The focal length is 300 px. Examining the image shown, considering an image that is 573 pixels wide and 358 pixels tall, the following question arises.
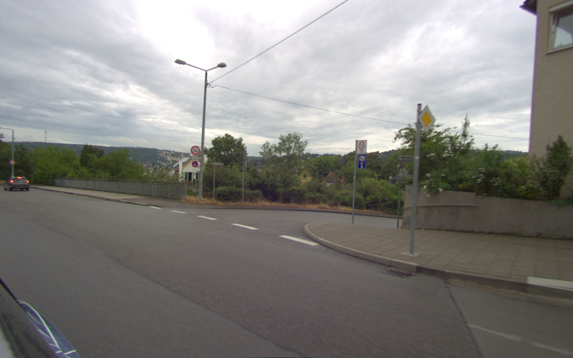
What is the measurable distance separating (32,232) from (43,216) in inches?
170

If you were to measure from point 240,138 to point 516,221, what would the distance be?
4160 cm

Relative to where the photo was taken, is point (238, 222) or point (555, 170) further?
point (238, 222)

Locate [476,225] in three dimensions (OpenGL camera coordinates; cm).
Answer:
(560, -132, -856)

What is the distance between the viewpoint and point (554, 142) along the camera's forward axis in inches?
357

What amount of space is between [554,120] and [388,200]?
688 inches

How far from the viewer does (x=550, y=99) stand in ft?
30.2

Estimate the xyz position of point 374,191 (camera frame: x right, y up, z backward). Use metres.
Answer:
(8.23, -1.15, -26.53)

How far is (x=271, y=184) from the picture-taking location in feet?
74.5

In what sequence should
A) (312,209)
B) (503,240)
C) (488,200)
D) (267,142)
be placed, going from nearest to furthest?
1. (503,240)
2. (488,200)
3. (312,209)
4. (267,142)

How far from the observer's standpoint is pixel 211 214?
46.7 feet

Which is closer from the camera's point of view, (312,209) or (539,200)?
(539,200)

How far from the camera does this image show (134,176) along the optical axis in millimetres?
43764

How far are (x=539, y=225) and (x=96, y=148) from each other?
56.9m

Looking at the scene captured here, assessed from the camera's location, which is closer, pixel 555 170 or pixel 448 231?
pixel 555 170

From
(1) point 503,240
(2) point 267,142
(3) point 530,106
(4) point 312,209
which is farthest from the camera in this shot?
(2) point 267,142

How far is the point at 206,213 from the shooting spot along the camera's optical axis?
570 inches

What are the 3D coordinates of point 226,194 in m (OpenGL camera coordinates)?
(-3.73, -1.07, -20.21)

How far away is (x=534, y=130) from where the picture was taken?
31.4 feet

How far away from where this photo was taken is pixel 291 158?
171 ft

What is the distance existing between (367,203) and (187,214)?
16.3m

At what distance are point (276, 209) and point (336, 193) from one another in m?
6.59

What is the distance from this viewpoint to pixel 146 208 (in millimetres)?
16429
